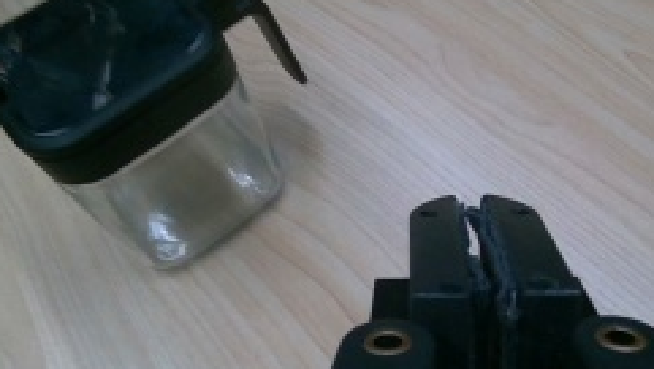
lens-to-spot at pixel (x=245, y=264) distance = 10.1 inches.
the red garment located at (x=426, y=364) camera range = Not in the image.
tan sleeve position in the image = Not in the image.
